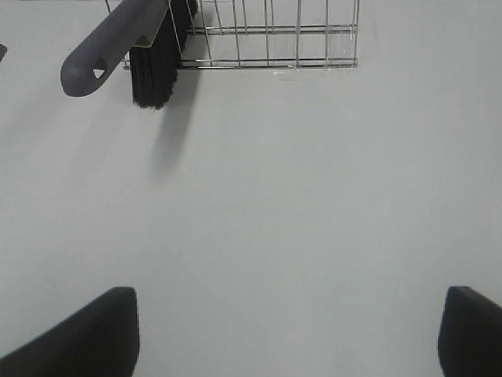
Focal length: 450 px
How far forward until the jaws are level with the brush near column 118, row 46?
About 11.4 in, forward only.

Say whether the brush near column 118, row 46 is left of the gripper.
yes

